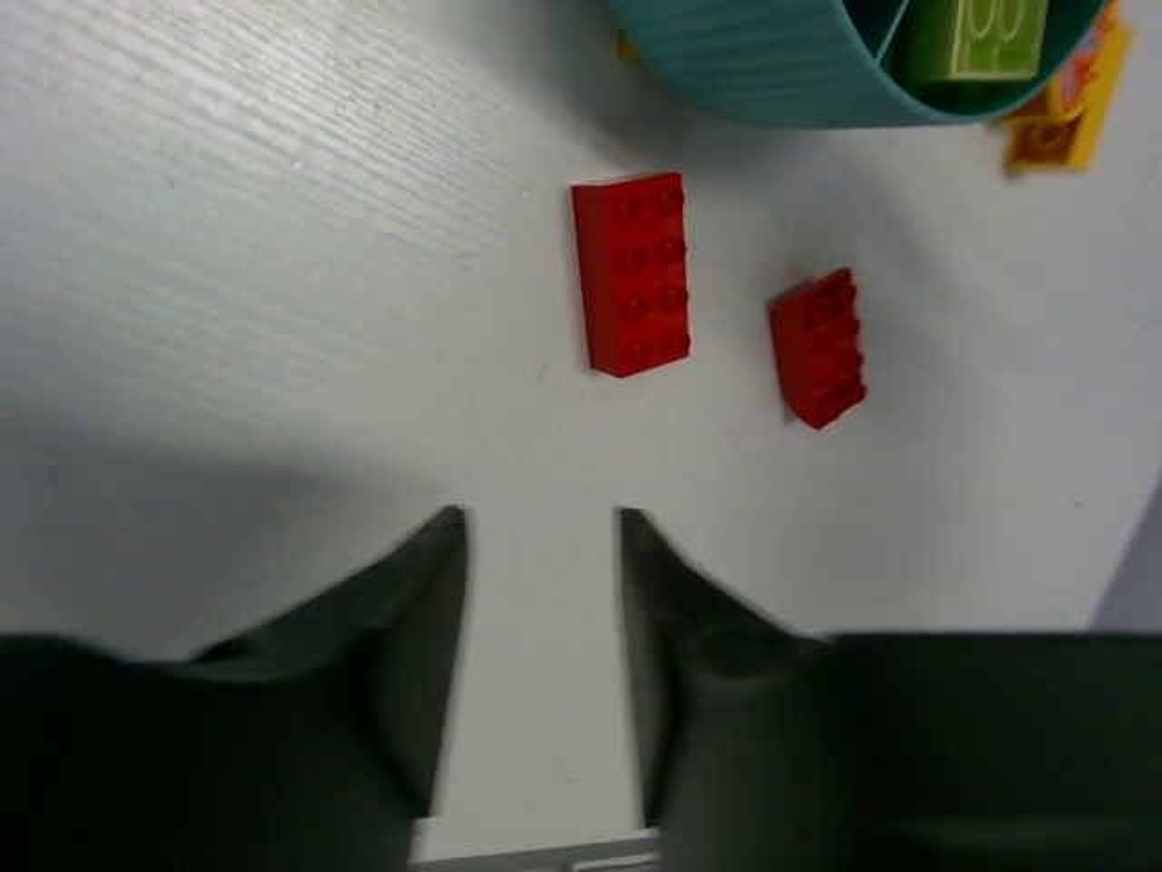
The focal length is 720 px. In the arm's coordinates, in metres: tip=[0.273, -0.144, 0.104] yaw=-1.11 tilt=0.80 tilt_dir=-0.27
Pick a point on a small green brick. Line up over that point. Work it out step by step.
Small green brick: pixel (966, 40)
Going straight down, the gripper lands at: (384, 418)
Error right in the picture ≈ 0.120 m
Error up in the picture ≈ 0.101 m
Picture right, in the arm's axes = (cos(yaw), sin(yaw)) = (cos(-1.11), sin(-1.11)) = (0.445, -0.896)
Picture up, in the arm's axes = (-sin(yaw), cos(yaw)) = (0.896, 0.445)
Move = error right × picture right + error up × picture up = 0.120 × (0.445, -0.896) + 0.101 × (0.896, 0.445) = (0.144, -0.063) m
New position = tip + move = (0.273, -0.144) + (0.144, -0.063) = (0.417, -0.207) m
Distance to move = √(0.144² + (-0.063)²) = 0.157 m
Already lined up (within 0.02 m)? 0.157 ≥ 0.02, so no
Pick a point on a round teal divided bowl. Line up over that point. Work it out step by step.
Round teal divided bowl: pixel (756, 62)
Going straight down, the gripper lands at: (384, 418)
Error right in the picture ≈ 0.078 m
Error up in the picture ≈ 0.097 m
Picture right, in the arm's axes = (cos(yaw), sin(yaw)) = (cos(-1.11), sin(-1.11)) = (0.445, -0.896)
Picture up, in the arm's axes = (-sin(yaw), cos(yaw)) = (0.896, 0.445)
Move = error right × picture right + error up × picture up = 0.078 × (0.445, -0.896) + 0.097 × (0.896, 0.445) = (0.122, -0.027) m
New position = tip + move = (0.273, -0.144) + (0.122, -0.027) = (0.395, -0.171) m
Distance to move = √(0.122² + (-0.027)²) = 0.125 m
Already lined up (within 0.02 m)? 0.125 ≥ 0.02, so no
